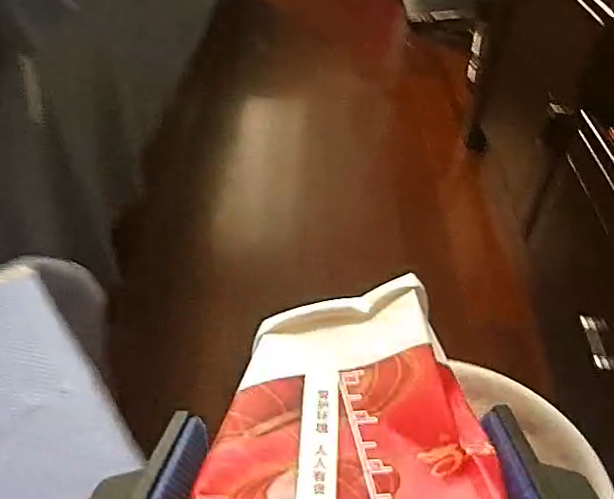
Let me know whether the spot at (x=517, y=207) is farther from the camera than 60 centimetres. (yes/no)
yes
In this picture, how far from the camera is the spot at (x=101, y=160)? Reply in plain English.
That's 72.2 centimetres.
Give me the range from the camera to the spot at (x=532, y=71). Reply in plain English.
Estimated at 98.6 centimetres.
